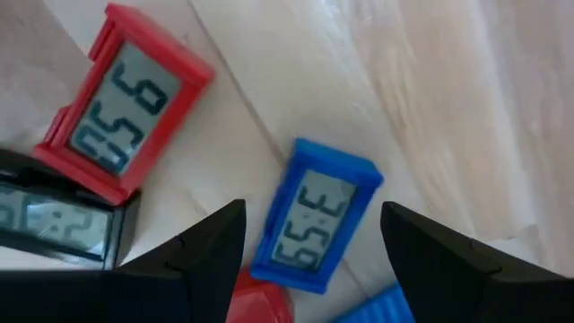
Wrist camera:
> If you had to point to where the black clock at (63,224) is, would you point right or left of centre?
left
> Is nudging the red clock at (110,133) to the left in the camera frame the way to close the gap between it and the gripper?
no
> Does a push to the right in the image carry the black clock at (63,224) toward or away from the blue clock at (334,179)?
toward
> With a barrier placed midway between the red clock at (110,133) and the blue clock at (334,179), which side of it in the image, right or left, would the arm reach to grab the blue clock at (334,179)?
right
